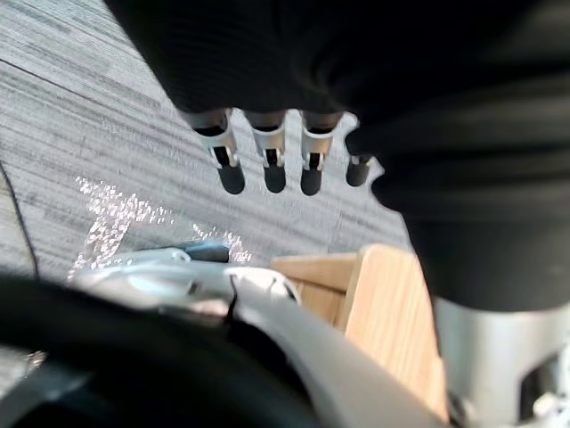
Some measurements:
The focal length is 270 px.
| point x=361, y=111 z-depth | 6.4 cm |
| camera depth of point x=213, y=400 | 6.7 cm |
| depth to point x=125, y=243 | 55.4 cm |
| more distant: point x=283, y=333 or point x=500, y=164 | Point x=283, y=333 |
